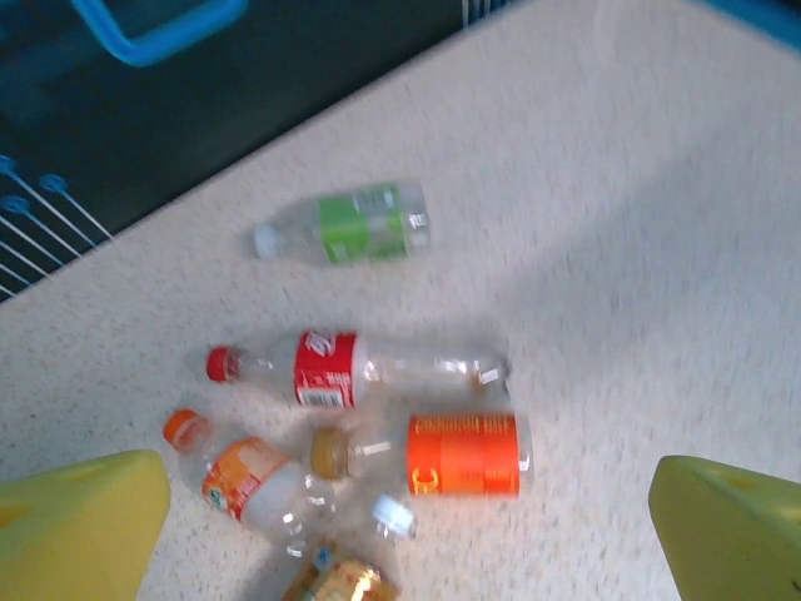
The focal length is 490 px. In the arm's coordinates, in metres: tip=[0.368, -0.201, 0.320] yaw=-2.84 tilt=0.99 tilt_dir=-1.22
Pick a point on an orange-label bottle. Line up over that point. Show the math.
Orange-label bottle: at (461, 453)
Spot straight below the gripper: (438, 548)
Offset right in the picture: about 0.017 m
Offset up in the picture: about 0.055 m
Picture right, in the arm's axes = (cos(yaw), sin(yaw)) = (cos(-2.84), sin(-2.84)) = (-0.955, -0.297)
Picture up, in the arm's axes = (-sin(yaw), cos(yaw)) = (0.297, -0.955)
Move = offset right * picture right + offset up * picture up = 0.017 * (-0.955, -0.297) + 0.055 * (0.297, -0.955) = (0.000, -0.058) m
New position = tip + move = (0.368, -0.201) + (0.000, -0.058) = (0.368, -0.259) m
Length of the move = sqrt(0.000^2 + (-0.058)^2) = 0.058 m
Lined up before moving (within 0.02 m)? 0.058 >= 0.02, so no
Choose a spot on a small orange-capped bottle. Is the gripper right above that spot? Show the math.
Small orange-capped bottle: at (250, 486)
Spot straight below the gripper: (438, 548)
Offset right in the picture: about -0.128 m
Offset up in the picture: about 0.034 m
Picture right, in the arm's axes = (cos(yaw), sin(yaw)) = (cos(-2.84), sin(-2.84)) = (-0.955, -0.297)
Picture up, in the arm's axes = (-sin(yaw), cos(yaw)) = (0.297, -0.955)
Move = offset right * picture right + offset up * picture up = -0.128 * (-0.955, -0.297) + 0.034 * (0.297, -0.955) = (0.132, 0.006) m
New position = tip + move = (0.368, -0.201) + (0.132, 0.006) = (0.500, -0.195) m
Length of the move = sqrt(0.132^2 + 0.006^2) = 0.132 m
Lined up (within 0.02 m)? 0.132 >= 0.02, so no
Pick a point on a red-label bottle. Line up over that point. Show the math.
Red-label bottle: at (338, 369)
Spot straight below the gripper: (438, 548)
Offset right in the picture: about -0.071 m
Offset up in the picture: about 0.115 m
Picture right, in the arm's axes = (cos(yaw), sin(yaw)) = (cos(-2.84), sin(-2.84)) = (-0.955, -0.297)
Picture up, in the arm's axes = (-sin(yaw), cos(yaw)) = (0.297, -0.955)
Move = offset right * picture right + offset up * picture up = -0.071 * (-0.955, -0.297) + 0.115 * (0.297, -0.955) = (0.102, -0.089) m
New position = tip + move = (0.368, -0.201) + (0.102, -0.089) = (0.470, -0.290) m
Length of the move = sqrt(0.102^2 + (-0.089)^2) = 0.135 m
Lined up before moving (within 0.02 m)? 0.135 >= 0.02, so no
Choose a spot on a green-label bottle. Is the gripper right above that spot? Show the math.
Green-label bottle: at (357, 226)
Spot straight below the gripper: (438, 548)
Offset right in the picture: about -0.064 m
Offset up in the picture: about 0.248 m
Picture right, in the arm's axes = (cos(yaw), sin(yaw)) = (cos(-2.84), sin(-2.84)) = (-0.955, -0.297)
Picture up, in the arm's axes = (-sin(yaw), cos(yaw)) = (0.297, -0.955)
Move = offset right * picture right + offset up * picture up = -0.064 * (-0.955, -0.297) + 0.248 * (0.297, -0.955) = (0.135, -0.218) m
New position = tip + move = (0.368, -0.201) + (0.135, -0.218) = (0.503, -0.419) m
Length of the move = sqrt(0.135^2 + (-0.218)^2) = 0.256 m
Lined up (within 0.02 m)? 0.256 >= 0.02, so no
